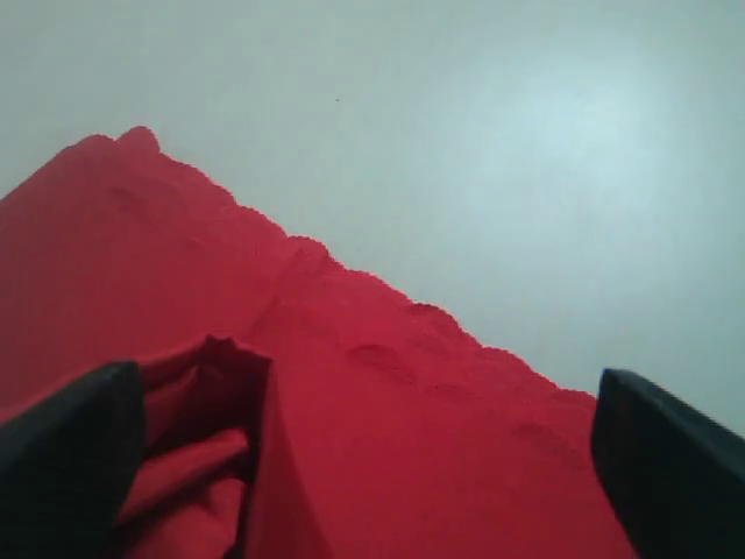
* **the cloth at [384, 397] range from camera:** 0.23 meters.
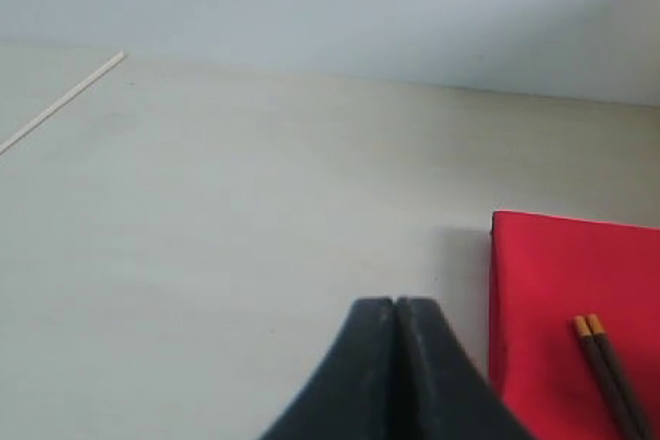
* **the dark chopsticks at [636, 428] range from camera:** 0.33 meters.
